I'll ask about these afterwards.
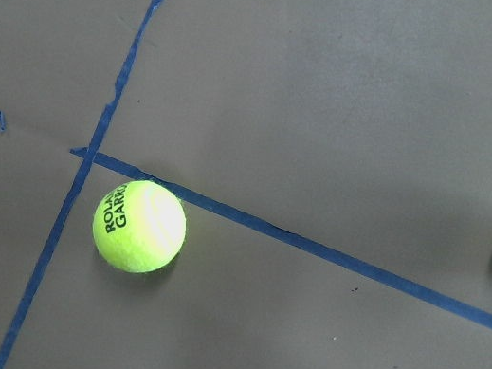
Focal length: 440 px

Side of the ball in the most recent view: left.
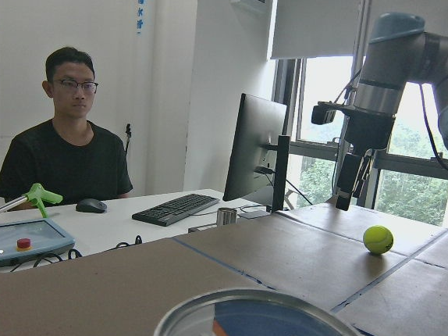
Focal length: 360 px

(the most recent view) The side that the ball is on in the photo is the right.
